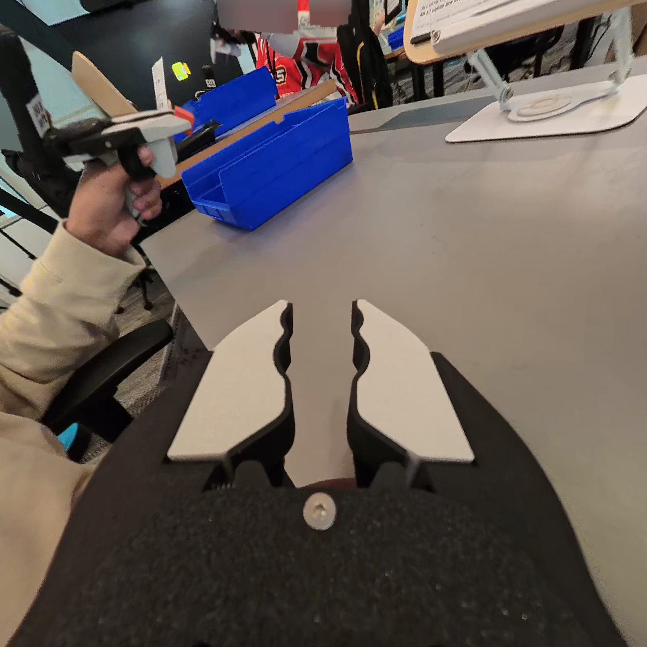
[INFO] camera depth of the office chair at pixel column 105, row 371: 39.3 centimetres
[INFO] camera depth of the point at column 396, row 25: 232.9 centimetres
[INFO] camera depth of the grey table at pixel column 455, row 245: 26.5 centimetres
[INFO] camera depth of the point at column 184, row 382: 8.1 centimetres
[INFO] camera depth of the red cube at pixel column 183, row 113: 32.0 centimetres
